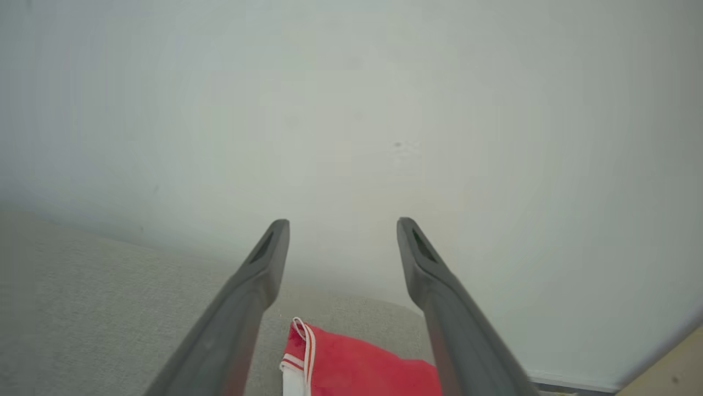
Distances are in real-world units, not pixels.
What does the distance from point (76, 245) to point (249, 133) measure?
26.6cm

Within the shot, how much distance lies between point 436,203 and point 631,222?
1.286 ft

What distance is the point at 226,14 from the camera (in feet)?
1.18

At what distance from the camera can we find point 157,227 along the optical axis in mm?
495

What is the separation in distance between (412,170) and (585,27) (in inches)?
12.41

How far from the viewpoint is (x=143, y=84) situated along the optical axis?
39.3cm

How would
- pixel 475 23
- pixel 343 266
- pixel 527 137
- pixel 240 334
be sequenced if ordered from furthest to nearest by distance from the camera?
pixel 343 266, pixel 527 137, pixel 475 23, pixel 240 334

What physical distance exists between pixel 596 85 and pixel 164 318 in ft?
2.15

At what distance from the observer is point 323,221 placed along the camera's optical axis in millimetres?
491

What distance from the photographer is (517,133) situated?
43.1cm

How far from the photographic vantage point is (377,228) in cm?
49.8

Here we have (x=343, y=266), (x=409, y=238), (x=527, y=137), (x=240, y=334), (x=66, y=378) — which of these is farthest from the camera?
(x=343, y=266)

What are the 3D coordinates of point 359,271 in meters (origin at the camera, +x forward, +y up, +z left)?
(0.537, -0.106, -0.014)

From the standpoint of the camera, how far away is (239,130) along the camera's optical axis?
424 millimetres

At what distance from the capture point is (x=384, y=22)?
36.6 centimetres

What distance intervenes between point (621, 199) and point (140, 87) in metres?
0.83

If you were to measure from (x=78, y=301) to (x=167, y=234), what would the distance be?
263 millimetres

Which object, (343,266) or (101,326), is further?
(343,266)

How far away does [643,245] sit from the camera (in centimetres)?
52.1

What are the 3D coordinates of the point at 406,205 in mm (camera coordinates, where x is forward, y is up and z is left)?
(479, 22, -95)

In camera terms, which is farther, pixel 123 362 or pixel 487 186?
pixel 487 186

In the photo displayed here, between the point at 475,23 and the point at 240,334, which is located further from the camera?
the point at 475,23

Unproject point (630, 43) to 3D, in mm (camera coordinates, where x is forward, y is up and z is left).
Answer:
(380, 260, -417)
